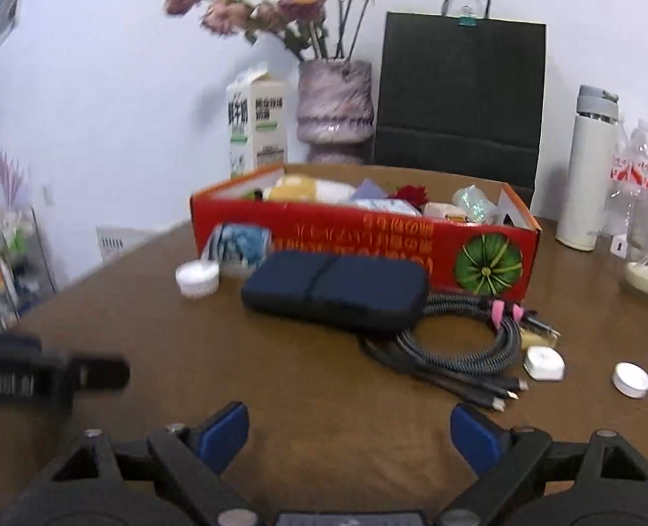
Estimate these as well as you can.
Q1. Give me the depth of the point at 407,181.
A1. The depth is 51.1 centimetres.

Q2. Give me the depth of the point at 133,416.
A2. The depth is 19.2 centimetres.

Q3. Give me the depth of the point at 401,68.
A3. The depth is 52.6 centimetres.

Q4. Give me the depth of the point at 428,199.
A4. The depth is 50.8 centimetres.

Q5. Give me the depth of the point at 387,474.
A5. The depth is 15.8 centimetres.

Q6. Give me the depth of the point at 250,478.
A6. The depth is 15.6 centimetres.

